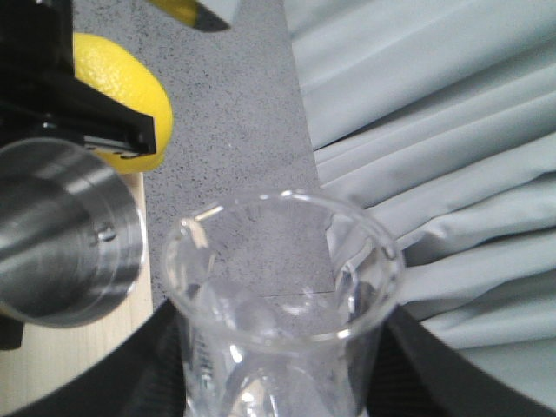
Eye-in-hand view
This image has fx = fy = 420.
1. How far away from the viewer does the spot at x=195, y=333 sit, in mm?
100 millimeters
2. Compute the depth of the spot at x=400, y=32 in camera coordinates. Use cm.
57 centimeters
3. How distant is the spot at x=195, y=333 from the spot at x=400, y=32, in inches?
22 inches
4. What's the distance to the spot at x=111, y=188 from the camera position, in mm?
121 millimeters
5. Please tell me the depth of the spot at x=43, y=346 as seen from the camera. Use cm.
21 centimeters
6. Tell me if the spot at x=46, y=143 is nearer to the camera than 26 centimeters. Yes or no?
yes
